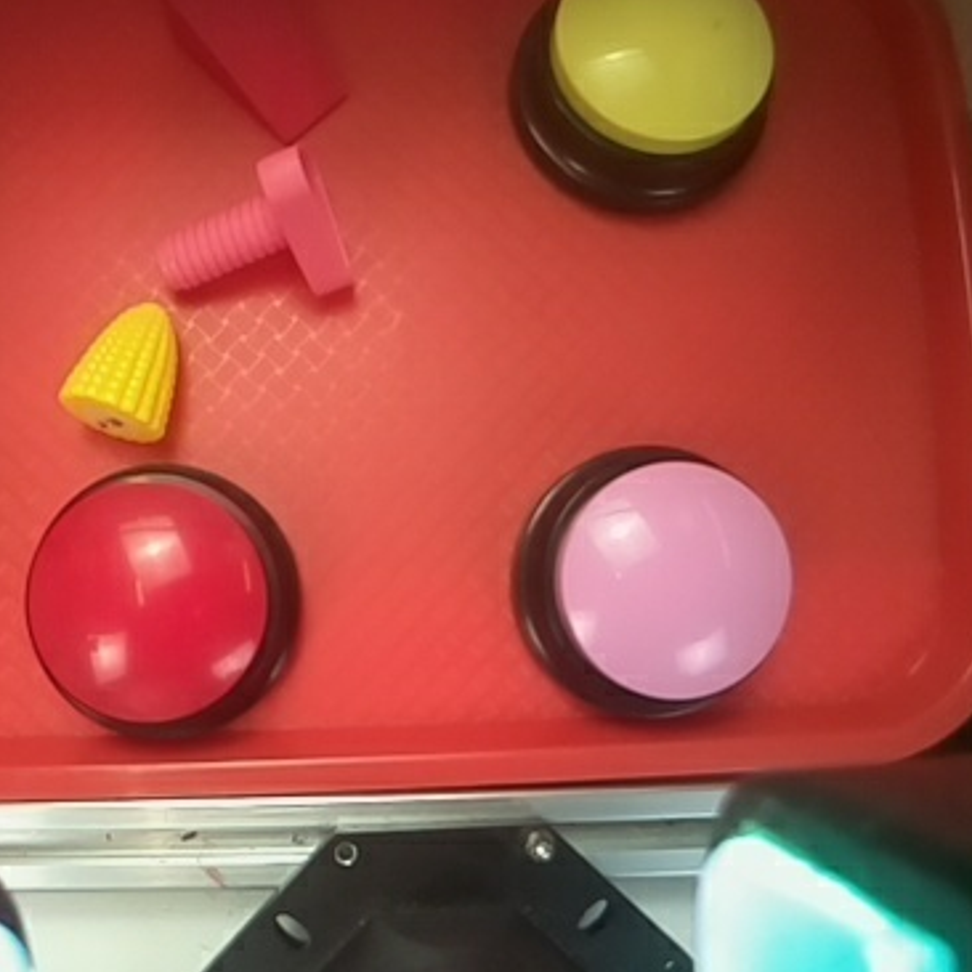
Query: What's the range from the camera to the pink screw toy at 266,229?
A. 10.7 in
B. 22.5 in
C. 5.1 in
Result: A. 10.7 in
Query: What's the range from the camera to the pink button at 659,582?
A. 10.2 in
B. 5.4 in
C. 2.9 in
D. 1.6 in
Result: A. 10.2 in
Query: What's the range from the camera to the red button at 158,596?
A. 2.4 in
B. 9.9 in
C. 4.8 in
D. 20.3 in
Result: B. 9.9 in
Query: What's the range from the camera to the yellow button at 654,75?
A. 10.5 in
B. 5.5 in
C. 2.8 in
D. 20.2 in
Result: A. 10.5 in
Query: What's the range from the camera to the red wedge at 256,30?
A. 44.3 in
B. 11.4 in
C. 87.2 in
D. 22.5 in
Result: B. 11.4 in
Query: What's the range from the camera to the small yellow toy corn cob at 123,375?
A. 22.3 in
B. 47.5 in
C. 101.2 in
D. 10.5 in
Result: D. 10.5 in
